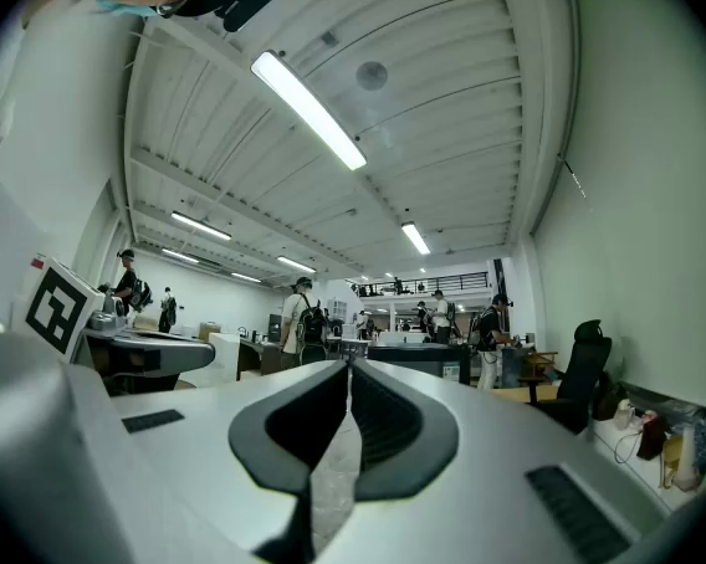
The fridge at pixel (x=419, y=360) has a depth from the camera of 0.6 m.
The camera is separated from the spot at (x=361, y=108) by 1.3 m.
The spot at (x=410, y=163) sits 1.8 m from the camera.
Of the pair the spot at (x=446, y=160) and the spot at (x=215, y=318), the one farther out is the spot at (x=215, y=318).
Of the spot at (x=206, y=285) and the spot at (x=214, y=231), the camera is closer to the spot at (x=214, y=231).
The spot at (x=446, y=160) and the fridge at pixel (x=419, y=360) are 2.1 m apart.
